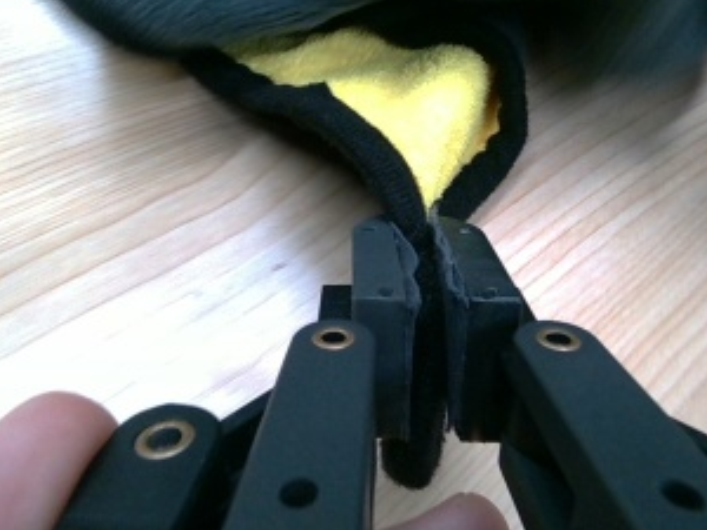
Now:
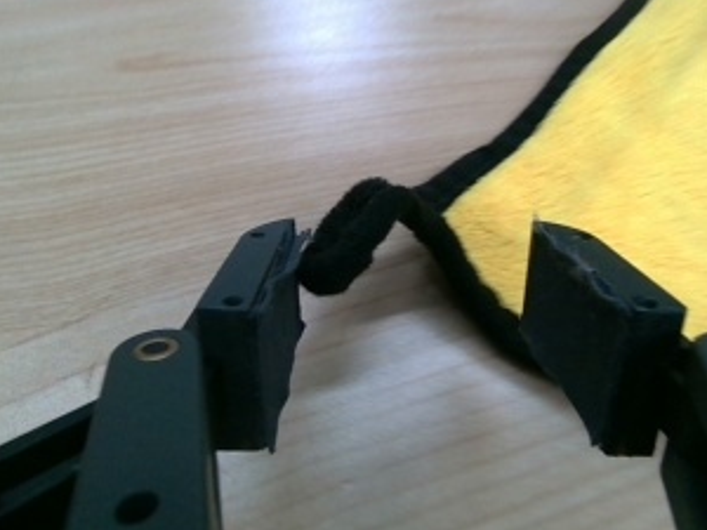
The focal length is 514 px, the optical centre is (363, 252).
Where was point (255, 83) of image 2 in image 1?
out of view
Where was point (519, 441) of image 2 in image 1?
hidden
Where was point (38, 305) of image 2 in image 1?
out of view
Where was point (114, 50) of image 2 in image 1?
out of view
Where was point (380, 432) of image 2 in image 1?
out of view
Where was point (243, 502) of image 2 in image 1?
out of view
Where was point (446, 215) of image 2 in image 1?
moved
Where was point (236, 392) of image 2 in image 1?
on the gripper
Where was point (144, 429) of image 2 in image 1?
on the gripper
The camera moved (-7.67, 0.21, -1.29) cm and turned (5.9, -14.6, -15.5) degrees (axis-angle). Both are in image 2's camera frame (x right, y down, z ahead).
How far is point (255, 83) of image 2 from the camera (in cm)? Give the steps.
In image 1: out of view, so can't triangulate
Depth by eye ≈ 17.4 cm
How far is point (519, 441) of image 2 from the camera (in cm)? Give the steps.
In image 1: hidden, so can't triangulate
Depth by eye ≈ 11.8 cm
